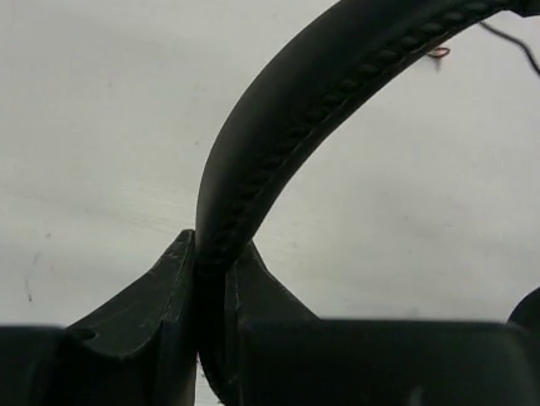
Is it the case that point x=10, y=372 lies farther from the camera than point x=242, y=68? No
How far into the scene is point x=468, y=109, counting from the camera? (in millimetres) A rough figure will do. About 587 millimetres from the camera.
Need depth of point x=174, y=174 from the camera. (in millimetres) A rough figure will do. About 451 millimetres from the camera.
How far from the camera would you say point x=453, y=221 is? (in millimetres) A rough figure will do. 561 millimetres.
Estimate the camera's range to point x=217, y=112. (in millimetres) A rough figure will do. Approximately 473 millimetres.
How much distance separates the camera from point x=277, y=318? (in millimetres) A rough figure will do. Maybe 82 millimetres.
How far is point x=453, y=221 located from point x=242, y=68? (in millimetres) A rough figure will do. About 287 millimetres apart.
Calculate the distance from point x=174, y=174 to point x=217, y=112. (in millimetres) A rough figure will do. That's roughly 75 millimetres.
